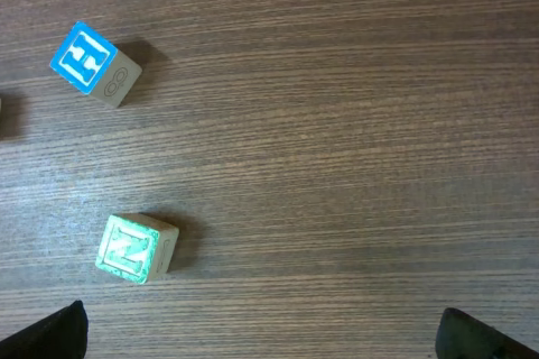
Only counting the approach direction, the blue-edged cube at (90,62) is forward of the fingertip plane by 0.13 metres.
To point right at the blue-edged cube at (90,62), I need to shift 0.09 metres left and 0.05 metres up.
